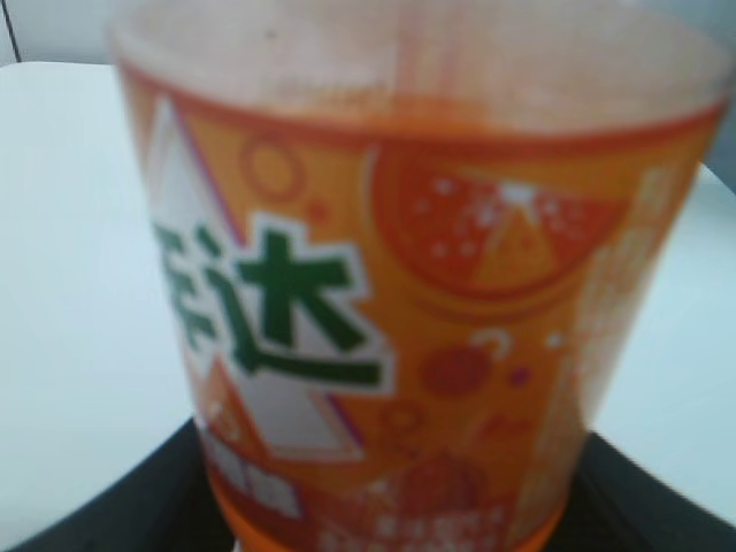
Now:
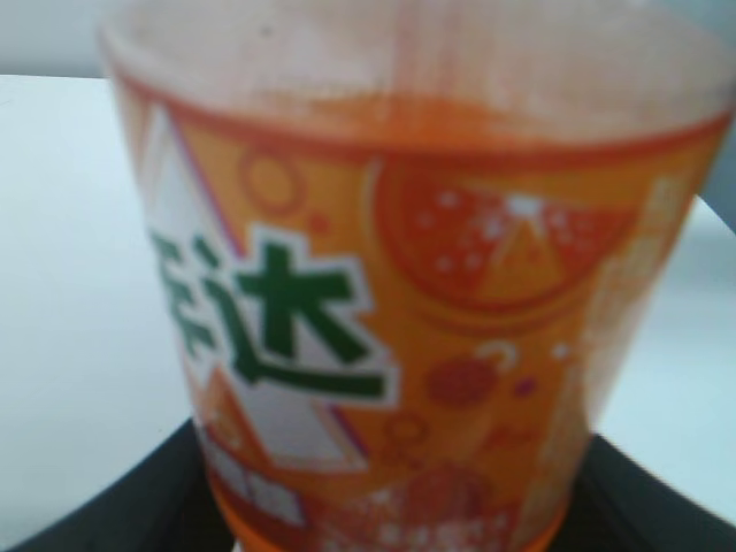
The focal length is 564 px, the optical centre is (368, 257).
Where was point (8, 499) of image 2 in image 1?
[125, 400]
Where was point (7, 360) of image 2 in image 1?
[106, 298]
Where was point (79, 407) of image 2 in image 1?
[174, 334]
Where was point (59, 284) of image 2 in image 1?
[140, 241]
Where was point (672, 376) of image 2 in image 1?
[676, 320]
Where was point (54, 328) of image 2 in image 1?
[142, 274]
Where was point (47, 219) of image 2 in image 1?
[121, 189]
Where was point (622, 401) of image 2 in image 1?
[634, 338]
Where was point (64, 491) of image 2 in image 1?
[172, 395]
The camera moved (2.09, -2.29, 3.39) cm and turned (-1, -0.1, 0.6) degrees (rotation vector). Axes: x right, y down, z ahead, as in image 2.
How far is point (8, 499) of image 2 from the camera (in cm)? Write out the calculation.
Same point in image 1: (125, 400)
Lens distortion: small
Without the rotation = (125, 400) rotated by (1, 0.1, -0.6) degrees = (129, 392)
Shift in x = 129 - 8 = 121 px
Pixels from centre = 129 - 368 = -239 px
Depth = (focal length * move right - pixels from centre * move ahead) / shift = (564 * 2.09 - (-239) * 3.39) / 121 = (1178.76 - (-810.21)) / 121 = 1988.97 / 121 = 16.4 cm
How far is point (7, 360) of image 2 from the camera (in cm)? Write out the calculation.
Same point in image 1: (106, 298)
Lens distortion: small
Without the rotation = (106, 298) rotated by (1, 0.1, -0.6) degrees = (108, 291)
Shift in x = 108 - 7 = 101 px
Pixels from centre = 108 - 368 = -260 px
Depth = (focal length * move right - pixels from centre * move ahead) / shift = (564 * 2.09 - (-260) * 3.39) / 101 = (1178.76 - (-881.4)) / 101 = 2060.16 / 101 = 20.4 cm
